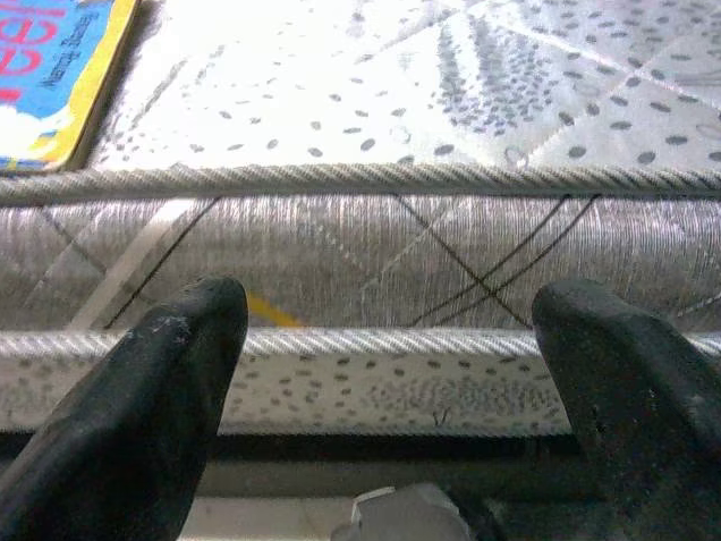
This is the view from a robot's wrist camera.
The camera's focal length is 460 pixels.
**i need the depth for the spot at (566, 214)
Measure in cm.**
The depth is 17.4 cm.

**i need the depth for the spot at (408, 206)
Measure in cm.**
The depth is 17.7 cm.

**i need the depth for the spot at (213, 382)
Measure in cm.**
The depth is 8.2 cm.

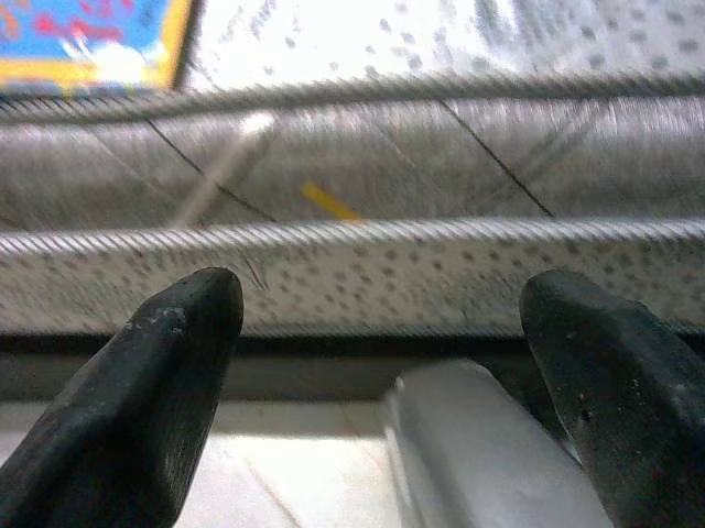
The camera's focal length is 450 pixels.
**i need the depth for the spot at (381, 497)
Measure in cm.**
The depth is 49.1 cm.

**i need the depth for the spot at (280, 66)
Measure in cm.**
The depth is 21.2 cm.

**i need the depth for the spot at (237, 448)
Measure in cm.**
The depth is 51.8 cm.

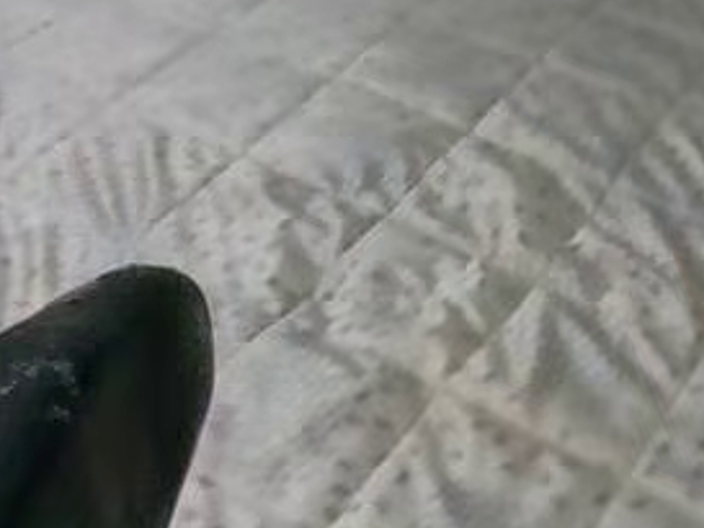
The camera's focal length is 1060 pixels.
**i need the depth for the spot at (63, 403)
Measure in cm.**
The depth is 7.4 cm.

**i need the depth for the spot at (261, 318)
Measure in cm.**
The depth is 52.6 cm.

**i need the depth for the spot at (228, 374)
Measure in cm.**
The depth is 49.9 cm.

